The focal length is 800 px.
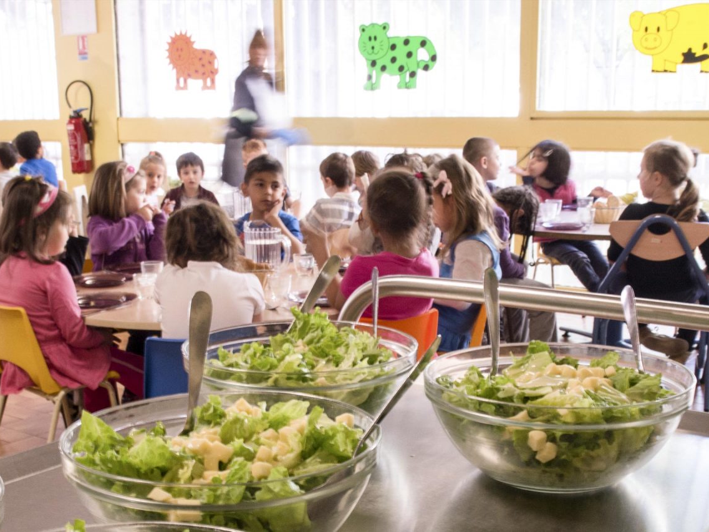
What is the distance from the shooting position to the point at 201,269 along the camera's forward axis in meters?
2.73

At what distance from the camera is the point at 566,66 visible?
598 centimetres

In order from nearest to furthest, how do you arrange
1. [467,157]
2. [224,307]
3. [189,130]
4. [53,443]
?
1. [53,443]
2. [224,307]
3. [467,157]
4. [189,130]

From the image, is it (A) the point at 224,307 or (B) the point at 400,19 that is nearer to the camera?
(A) the point at 224,307

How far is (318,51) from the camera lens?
23.3 ft

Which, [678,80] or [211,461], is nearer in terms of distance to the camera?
[211,461]

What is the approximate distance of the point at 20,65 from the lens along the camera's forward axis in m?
9.02

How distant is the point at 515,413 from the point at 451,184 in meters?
2.62

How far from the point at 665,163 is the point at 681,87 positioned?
1880 millimetres

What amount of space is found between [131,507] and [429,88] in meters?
6.18

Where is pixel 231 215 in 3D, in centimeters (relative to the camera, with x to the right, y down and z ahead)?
(-83, -34, 541)

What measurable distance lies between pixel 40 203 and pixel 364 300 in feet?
6.84

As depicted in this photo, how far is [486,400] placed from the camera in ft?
2.67

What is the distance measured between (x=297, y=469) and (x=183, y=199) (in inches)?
182

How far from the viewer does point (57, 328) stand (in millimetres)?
2976

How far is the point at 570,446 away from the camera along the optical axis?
0.80 meters

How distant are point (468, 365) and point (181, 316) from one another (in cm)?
180

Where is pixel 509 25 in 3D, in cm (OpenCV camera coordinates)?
(119, -184, 616)

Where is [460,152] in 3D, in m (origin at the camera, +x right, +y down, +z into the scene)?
(0.85, -0.91, 6.41)

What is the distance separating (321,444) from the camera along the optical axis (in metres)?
0.73

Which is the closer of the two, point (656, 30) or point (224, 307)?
point (224, 307)

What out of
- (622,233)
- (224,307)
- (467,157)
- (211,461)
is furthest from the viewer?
(467,157)

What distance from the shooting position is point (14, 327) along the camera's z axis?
112 inches
